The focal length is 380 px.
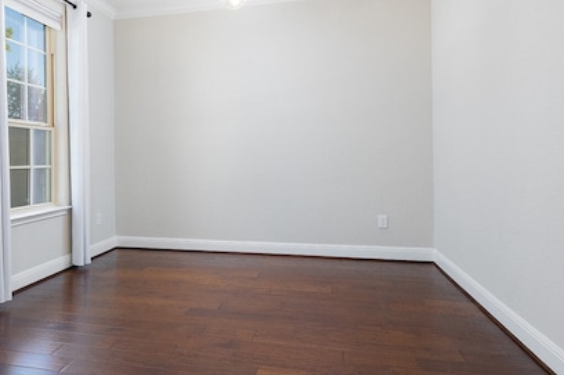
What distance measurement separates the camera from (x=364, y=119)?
3922mm

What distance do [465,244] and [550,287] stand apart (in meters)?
1.13

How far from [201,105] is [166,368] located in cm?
284

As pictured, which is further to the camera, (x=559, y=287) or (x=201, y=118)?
(x=201, y=118)

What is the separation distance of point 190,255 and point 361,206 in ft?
6.02

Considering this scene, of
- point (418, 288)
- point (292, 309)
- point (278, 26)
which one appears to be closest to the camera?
point (292, 309)

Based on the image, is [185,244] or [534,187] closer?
[534,187]

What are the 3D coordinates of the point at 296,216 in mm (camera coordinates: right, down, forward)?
(122, 286, 4082)

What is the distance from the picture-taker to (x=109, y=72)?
159 inches

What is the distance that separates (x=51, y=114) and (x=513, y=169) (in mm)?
3651

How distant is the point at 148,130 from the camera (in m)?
4.15

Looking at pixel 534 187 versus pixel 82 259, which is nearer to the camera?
pixel 534 187

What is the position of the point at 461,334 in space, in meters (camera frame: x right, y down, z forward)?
(1.00, 0.83, 2.45)

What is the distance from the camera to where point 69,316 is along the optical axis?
2432 mm

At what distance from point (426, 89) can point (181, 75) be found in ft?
8.20

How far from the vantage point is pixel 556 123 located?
195cm

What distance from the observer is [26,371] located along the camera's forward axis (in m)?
1.78

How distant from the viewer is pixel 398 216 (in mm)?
3985

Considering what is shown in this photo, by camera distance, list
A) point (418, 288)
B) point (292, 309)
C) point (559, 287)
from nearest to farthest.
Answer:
point (559, 287), point (292, 309), point (418, 288)

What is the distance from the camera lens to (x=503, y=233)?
2519 millimetres

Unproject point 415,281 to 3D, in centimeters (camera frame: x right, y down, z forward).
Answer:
(106, 75, 341)

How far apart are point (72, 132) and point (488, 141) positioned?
338 centimetres

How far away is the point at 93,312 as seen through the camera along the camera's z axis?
2514 mm
